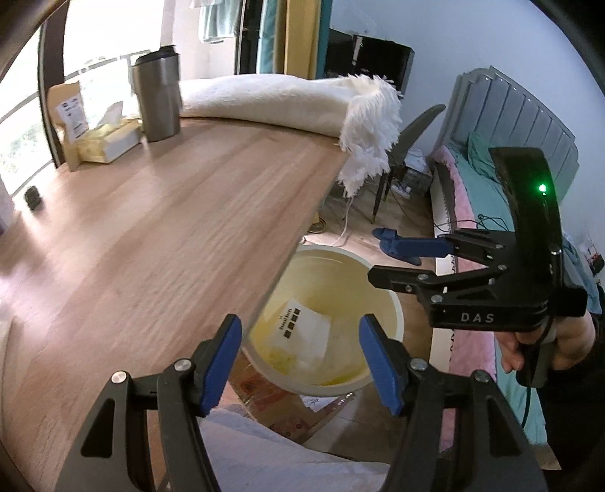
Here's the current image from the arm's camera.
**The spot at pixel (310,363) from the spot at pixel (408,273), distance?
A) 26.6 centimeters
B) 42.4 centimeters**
A) 26.6 centimeters

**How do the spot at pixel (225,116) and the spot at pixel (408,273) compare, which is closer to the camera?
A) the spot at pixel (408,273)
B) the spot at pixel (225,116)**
A) the spot at pixel (408,273)

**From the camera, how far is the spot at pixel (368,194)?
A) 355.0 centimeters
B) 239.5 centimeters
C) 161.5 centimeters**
C) 161.5 centimeters

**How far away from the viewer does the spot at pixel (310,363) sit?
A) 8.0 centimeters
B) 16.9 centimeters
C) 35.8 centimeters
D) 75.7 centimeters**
C) 35.8 centimeters

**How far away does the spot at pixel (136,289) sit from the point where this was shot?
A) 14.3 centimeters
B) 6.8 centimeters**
A) 14.3 centimeters

